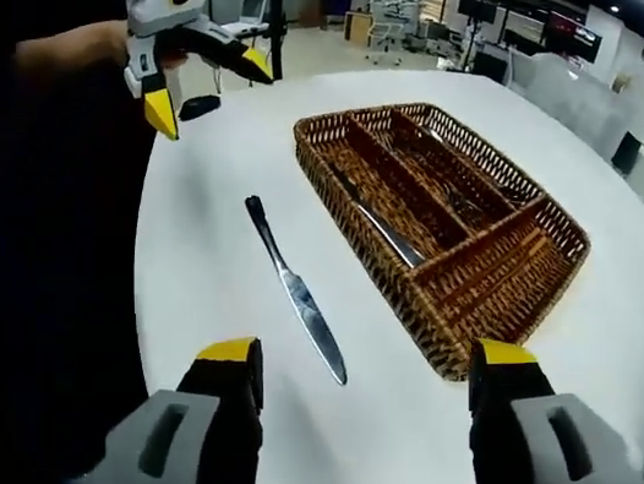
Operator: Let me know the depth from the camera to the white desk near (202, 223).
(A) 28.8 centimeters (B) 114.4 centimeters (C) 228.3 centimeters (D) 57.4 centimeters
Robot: A
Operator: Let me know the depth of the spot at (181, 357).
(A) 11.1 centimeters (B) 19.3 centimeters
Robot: B
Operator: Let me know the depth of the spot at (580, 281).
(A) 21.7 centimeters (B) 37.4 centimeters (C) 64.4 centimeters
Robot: A
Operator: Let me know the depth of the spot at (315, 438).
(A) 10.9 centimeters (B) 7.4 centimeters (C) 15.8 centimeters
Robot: C
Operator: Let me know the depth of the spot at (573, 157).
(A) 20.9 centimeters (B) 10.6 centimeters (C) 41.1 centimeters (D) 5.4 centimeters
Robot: C
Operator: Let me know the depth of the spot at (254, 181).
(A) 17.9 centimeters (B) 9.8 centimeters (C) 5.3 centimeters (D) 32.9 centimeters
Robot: D
